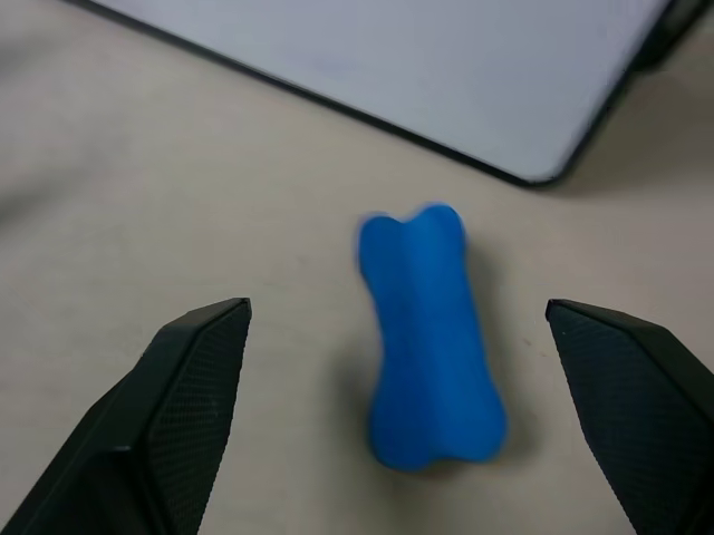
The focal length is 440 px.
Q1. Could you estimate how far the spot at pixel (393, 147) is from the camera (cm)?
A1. About 17.6 centimeters.

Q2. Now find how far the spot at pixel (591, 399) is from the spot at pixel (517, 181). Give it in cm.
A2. About 10.3 centimeters.

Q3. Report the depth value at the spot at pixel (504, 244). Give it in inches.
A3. About 6.1 inches.

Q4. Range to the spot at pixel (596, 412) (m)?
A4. About 0.081 meters.

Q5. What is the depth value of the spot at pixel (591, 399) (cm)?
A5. About 8.3 centimeters.

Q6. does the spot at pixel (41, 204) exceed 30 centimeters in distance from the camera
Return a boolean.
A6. False

